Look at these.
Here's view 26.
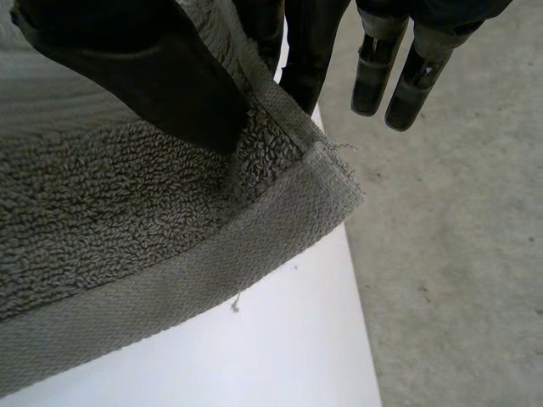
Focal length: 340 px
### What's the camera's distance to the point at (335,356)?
It's roughly 18.3 inches from the lens.

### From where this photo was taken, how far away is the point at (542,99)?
18.3 inches from the camera.

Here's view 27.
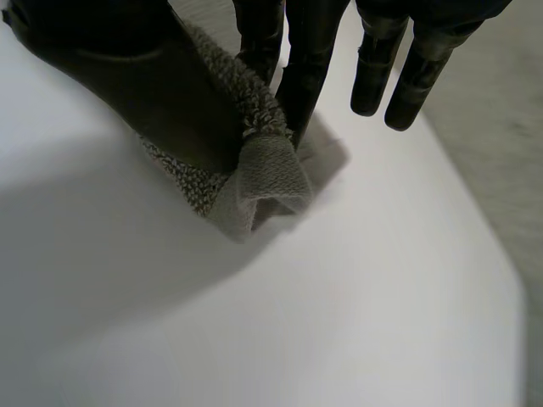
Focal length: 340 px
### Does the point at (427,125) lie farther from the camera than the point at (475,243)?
yes

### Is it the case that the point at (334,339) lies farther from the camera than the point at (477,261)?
no

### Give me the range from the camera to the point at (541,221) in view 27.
It's about 20.8 inches away.

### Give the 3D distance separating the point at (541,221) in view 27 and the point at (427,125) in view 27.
Estimated: 9.3 inches.

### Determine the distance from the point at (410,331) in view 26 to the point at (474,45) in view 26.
approx 18.2 inches

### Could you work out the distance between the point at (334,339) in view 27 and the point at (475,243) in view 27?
Straight line: 13.6 inches.

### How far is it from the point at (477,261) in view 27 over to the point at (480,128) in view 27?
Somewhere around 8.9 inches.

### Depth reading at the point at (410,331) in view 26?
Roughly 21.5 inches from the viewpoint.

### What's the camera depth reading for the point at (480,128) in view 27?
Roughly 21.5 inches from the viewpoint.

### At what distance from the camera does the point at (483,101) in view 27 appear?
Somewhere near 21.1 inches.

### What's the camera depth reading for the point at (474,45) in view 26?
Somewhere near 20.1 inches.

